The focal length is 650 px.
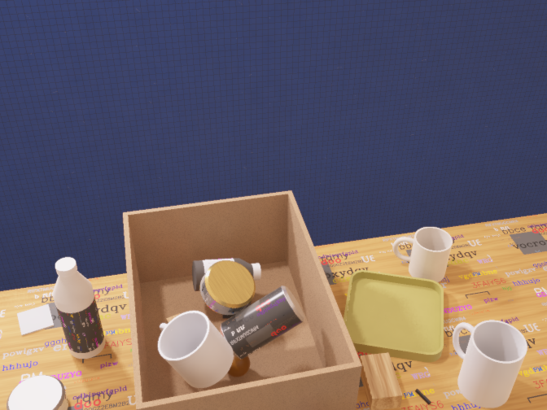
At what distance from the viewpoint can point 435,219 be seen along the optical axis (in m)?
1.803

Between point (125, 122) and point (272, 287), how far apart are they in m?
0.504

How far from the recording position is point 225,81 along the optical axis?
1.404 meters

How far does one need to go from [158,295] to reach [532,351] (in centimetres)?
67.3

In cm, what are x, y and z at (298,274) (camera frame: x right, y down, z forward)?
(4.5, 12.7, 117.5)

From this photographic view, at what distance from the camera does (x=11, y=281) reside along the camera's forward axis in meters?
1.622

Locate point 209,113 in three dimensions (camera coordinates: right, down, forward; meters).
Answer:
(-0.142, -0.204, 1.444)

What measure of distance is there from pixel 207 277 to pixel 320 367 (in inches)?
9.69

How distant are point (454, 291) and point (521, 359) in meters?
0.270

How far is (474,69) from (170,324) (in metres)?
0.975

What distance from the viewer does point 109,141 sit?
1.435 m

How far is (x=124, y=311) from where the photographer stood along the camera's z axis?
1.173 m

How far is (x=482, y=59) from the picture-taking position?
4.939 feet

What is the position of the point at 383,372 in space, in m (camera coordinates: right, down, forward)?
(0.176, 0.269, 1.028)

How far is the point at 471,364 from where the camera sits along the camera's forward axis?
3.238ft

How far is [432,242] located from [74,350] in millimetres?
683

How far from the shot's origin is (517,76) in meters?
1.557

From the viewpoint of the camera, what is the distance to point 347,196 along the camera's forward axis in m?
1.681
